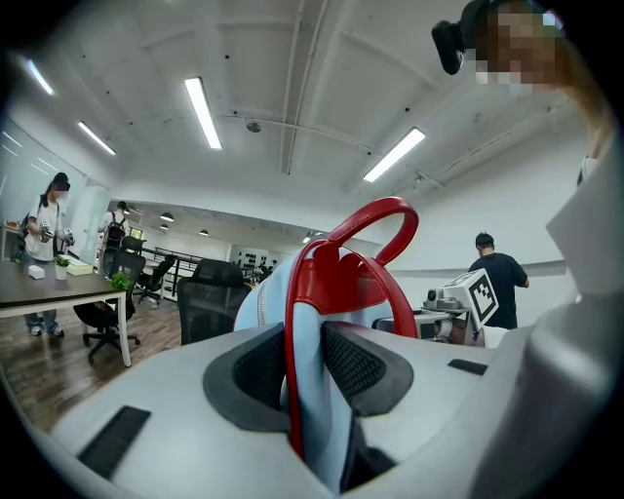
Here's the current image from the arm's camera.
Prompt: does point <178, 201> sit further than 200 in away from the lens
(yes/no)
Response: No.

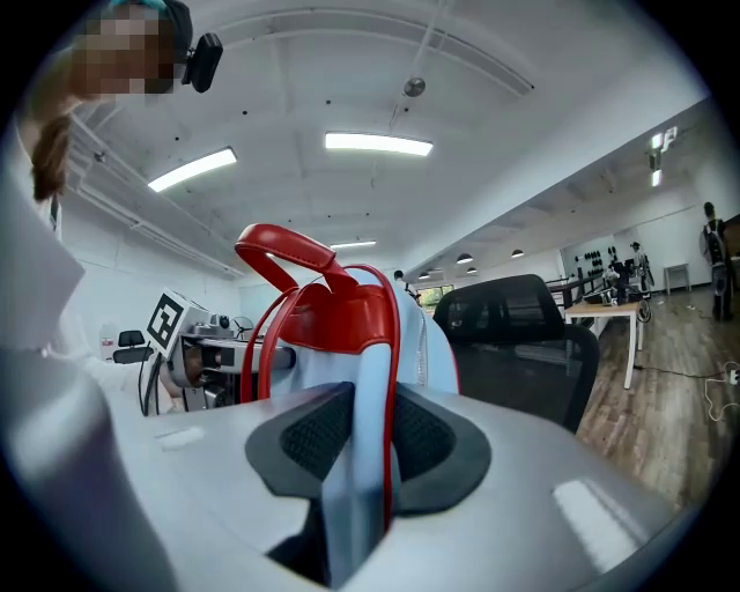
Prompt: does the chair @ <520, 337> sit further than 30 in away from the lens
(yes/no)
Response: No.

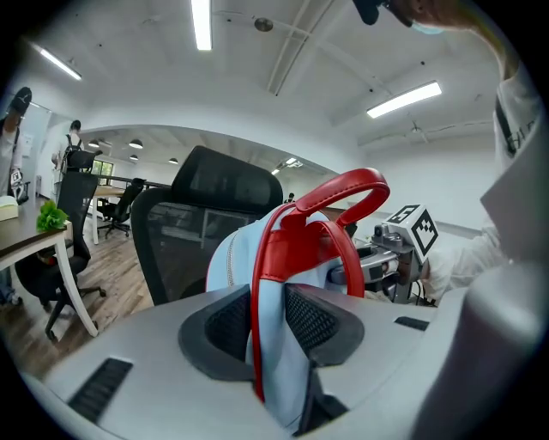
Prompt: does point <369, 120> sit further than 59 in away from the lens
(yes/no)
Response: Yes.

